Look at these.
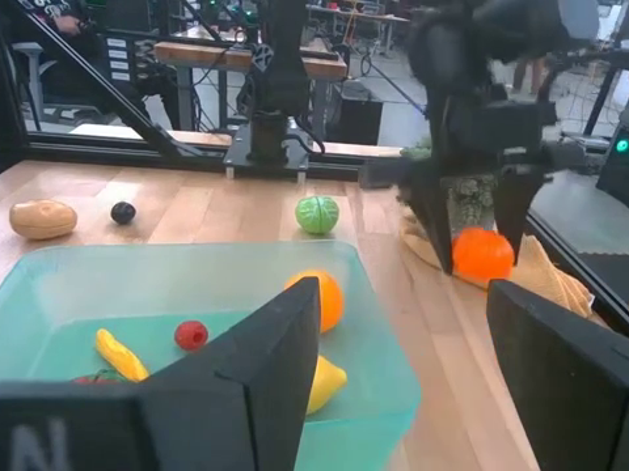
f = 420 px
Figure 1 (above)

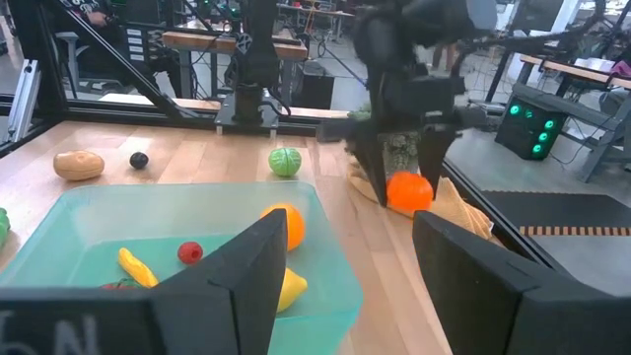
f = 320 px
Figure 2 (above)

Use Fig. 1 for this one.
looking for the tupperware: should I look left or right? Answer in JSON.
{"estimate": "left"}
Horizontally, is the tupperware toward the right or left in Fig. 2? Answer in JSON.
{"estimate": "left"}
